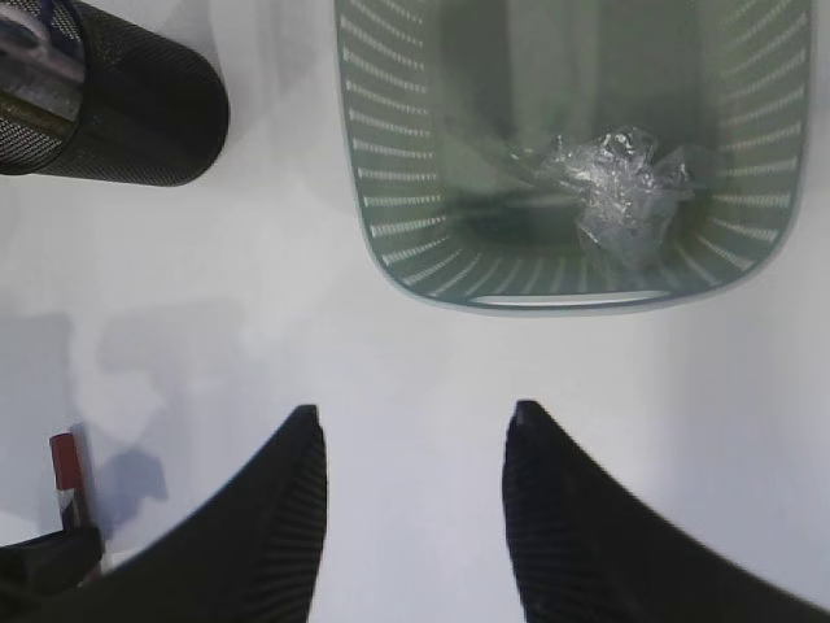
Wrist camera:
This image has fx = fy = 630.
Query: The gripper should point straight at the plastic sheet at (x=621, y=186). How far must it move in each in-plane direction in millimeters?
Result: 85 millimetres right, then 5 millimetres up.
Query: How far should the end effector advance along its axis to be level with the plastic sheet at (x=621, y=186) in millimeters?
Result: Roughly 143 millimetres.
Query: Forward distance along the gripper's axis, fingertips to the pen holder at (x=118, y=99) in millimeters?
Result: Roughly 189 millimetres.
Query: Determine the axial distance between the fingertips and the green basket at (x=391, y=245). Use millimeters.
Result: Roughly 137 millimetres.
Query: If I wanted my jaws lined up with the pen holder at (x=118, y=99), how far would I slide sideways in millimeters?
Result: 123 millimetres left.
Query: Camera frame question: should the TCP go up or down to point at the pen holder at (x=118, y=99)?
Result: Up.
